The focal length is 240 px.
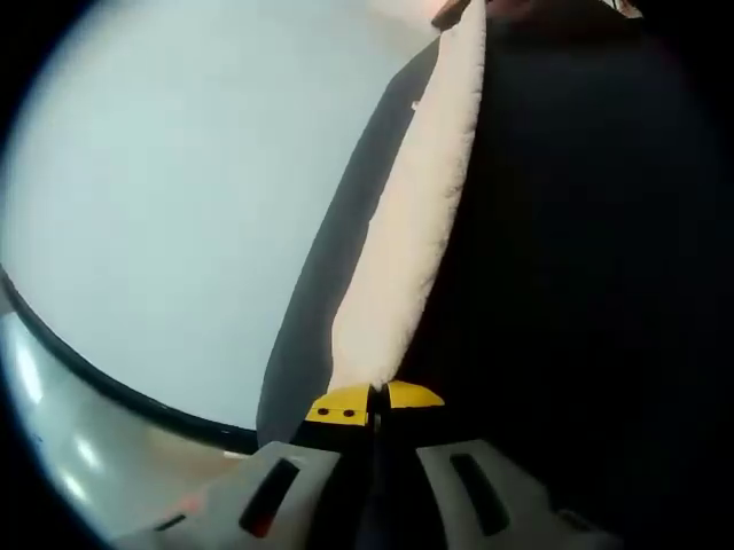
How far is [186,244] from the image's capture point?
43.8 cm

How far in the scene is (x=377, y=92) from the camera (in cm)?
66.0

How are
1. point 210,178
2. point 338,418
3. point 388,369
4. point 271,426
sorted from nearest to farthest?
point 338,418 < point 388,369 < point 271,426 < point 210,178

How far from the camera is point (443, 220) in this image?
0.463ft

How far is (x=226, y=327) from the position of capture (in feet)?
1.634

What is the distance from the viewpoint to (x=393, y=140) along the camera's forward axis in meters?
0.360

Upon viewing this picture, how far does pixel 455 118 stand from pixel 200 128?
62.9cm

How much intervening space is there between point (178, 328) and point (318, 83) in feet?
2.581

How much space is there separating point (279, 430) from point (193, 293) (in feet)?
1.193

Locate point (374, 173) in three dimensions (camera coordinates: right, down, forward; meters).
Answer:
(0.002, -0.165, 0.370)

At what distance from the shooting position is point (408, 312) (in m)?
0.136

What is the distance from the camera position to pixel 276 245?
55.5cm

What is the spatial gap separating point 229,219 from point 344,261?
356 millimetres

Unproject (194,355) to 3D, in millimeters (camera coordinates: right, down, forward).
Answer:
(-439, 197, 451)

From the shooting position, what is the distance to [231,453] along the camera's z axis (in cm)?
42.8

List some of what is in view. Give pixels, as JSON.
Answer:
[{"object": "cream towel", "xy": [408, 246]}]

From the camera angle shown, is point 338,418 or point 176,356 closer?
point 338,418

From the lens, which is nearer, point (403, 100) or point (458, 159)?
point (458, 159)
